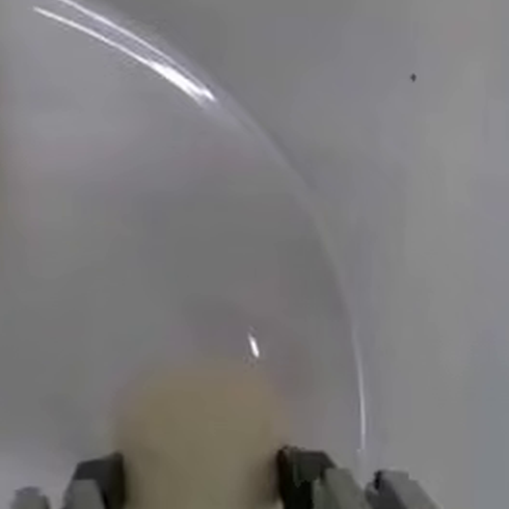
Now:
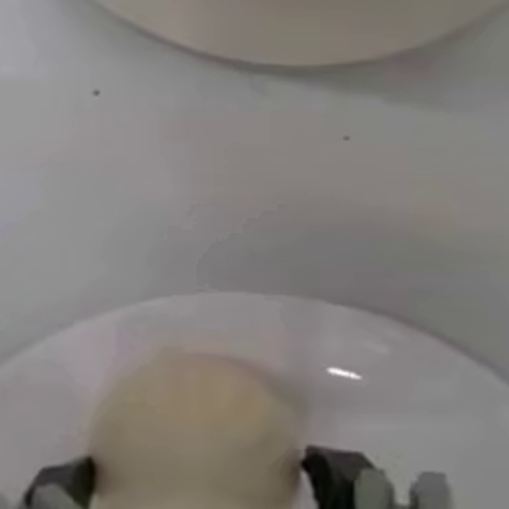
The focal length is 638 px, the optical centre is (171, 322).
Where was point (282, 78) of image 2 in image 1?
out of view
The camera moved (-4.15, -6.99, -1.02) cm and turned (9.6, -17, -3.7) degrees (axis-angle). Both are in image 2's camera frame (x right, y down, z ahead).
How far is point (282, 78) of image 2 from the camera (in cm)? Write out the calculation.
In image 1: out of view, so can't triangulate
Estimated depth ~ 27.9 cm
